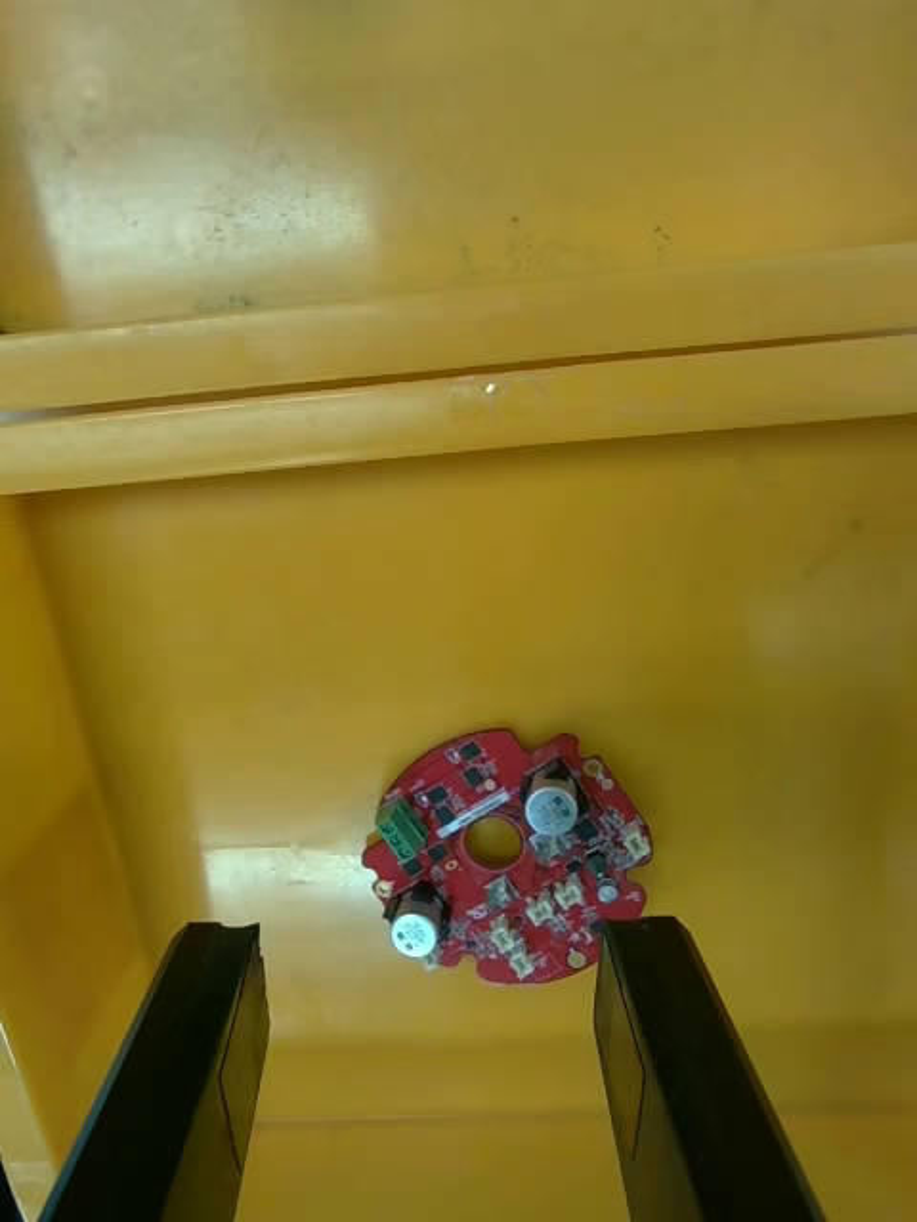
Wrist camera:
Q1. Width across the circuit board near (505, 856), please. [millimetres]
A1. Somewhere near 84 millimetres.

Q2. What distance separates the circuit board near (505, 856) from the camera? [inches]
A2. It's 9.9 inches away.

